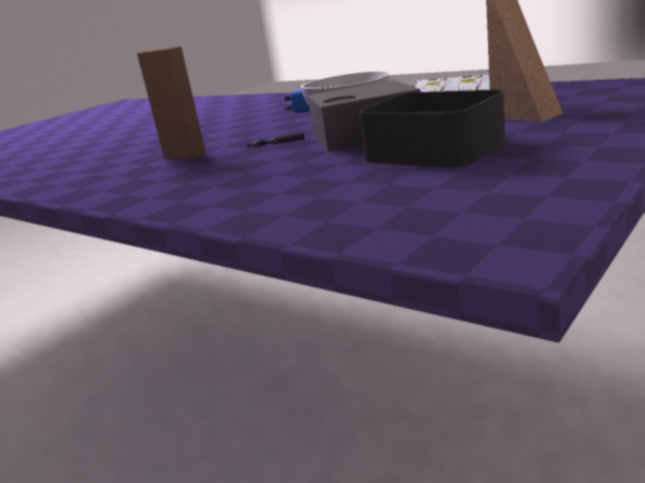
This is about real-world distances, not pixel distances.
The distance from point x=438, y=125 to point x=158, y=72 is 426mm.
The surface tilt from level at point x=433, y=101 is 90°.
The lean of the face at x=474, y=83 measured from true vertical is 72°.
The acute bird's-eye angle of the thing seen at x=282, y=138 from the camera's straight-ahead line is 85°.
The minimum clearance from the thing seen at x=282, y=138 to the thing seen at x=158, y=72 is 65mm.
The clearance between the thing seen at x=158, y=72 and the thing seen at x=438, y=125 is 279mm.
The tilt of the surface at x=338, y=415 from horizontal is 0°.
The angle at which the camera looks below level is 22°.
